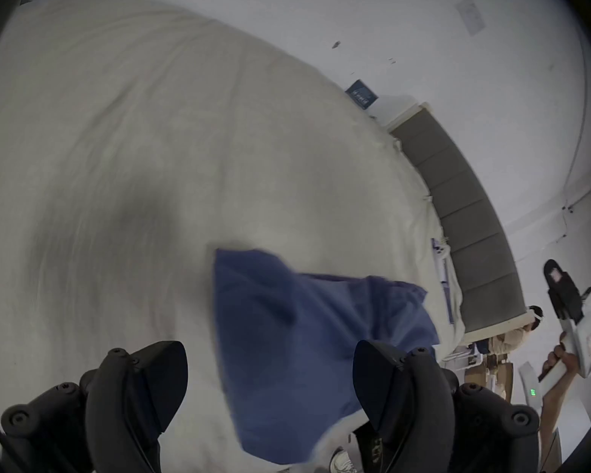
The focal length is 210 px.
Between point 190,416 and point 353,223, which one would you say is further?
point 353,223

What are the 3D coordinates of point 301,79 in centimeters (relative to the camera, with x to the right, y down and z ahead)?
(3.1, -47.8, 54.6)

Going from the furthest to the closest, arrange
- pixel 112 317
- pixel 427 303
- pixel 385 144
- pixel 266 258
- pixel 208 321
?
pixel 385 144 → pixel 427 303 → pixel 266 258 → pixel 208 321 → pixel 112 317

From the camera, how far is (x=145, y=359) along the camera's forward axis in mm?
59

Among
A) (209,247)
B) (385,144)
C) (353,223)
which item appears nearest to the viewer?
(209,247)

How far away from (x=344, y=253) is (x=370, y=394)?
22.6 cm

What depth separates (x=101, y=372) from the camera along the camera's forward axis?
40 millimetres

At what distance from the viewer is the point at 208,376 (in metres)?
0.123

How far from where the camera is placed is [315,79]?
2.180ft

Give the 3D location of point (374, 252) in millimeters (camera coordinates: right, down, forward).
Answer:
(138, 27, 359)

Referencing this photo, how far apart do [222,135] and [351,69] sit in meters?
1.040

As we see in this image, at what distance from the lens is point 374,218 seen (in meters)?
0.415

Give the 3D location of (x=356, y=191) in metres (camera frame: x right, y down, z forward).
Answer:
(0.121, -0.089, 0.407)

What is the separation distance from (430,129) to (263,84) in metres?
1.002

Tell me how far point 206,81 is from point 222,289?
29.9 centimetres

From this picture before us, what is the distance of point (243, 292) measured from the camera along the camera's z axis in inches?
6.47

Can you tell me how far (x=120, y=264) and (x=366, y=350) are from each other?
16.0 centimetres

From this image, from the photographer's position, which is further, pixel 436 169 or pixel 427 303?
pixel 436 169

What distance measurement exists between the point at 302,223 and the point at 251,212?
71 mm

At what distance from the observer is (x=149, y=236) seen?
0.133 m

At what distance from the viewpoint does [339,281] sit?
254 mm

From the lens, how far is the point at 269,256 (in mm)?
189
